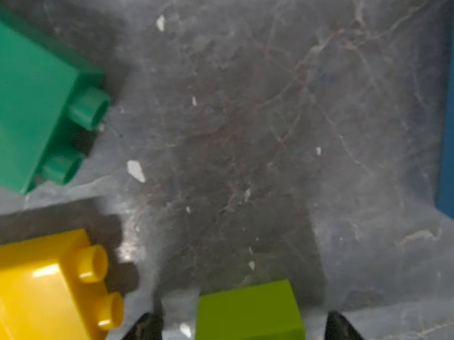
Would someone who claims the yellow brick at (17, 305) lies left of the image centre be mistaken? no
If you cut out the lime brick at (251, 331) and the yellow brick at (17, 305) and pasted them in a row reversing their left-to-right order, which would be leftmost, the lime brick at (251, 331) or the yellow brick at (17, 305)? the lime brick
